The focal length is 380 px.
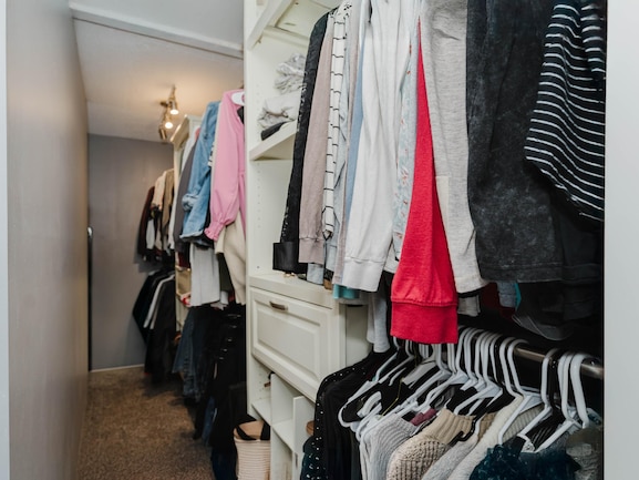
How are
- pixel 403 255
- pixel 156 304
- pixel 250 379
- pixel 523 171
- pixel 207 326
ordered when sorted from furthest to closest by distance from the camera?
pixel 156 304 > pixel 207 326 > pixel 250 379 > pixel 403 255 > pixel 523 171

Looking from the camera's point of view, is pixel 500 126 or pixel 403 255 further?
pixel 403 255

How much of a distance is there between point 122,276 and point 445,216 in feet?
11.9

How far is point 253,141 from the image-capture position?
1.47 m

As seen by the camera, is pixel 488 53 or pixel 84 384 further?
pixel 84 384

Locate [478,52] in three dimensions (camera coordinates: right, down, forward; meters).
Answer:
(0.21, -0.24, 0.49)

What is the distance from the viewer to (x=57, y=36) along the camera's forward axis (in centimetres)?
118

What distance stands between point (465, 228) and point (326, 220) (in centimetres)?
31

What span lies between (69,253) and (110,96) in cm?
153

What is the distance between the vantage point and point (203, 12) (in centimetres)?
173

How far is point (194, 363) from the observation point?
2204 mm

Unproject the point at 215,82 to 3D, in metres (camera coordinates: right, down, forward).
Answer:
(-0.68, -1.03, 2.45)

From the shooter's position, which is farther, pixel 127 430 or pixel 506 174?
pixel 127 430

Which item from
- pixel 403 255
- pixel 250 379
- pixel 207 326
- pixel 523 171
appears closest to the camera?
pixel 523 171

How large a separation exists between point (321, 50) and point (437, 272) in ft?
2.01

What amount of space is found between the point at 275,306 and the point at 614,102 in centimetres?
102

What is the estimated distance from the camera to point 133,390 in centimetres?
291

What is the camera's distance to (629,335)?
38cm

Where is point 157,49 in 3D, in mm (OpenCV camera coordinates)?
(-861, -1013, 1982)

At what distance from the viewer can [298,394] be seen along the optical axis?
55.2 inches

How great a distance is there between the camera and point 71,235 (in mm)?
1618

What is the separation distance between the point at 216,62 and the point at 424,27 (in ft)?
6.31

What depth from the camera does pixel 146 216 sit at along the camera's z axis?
3.40m
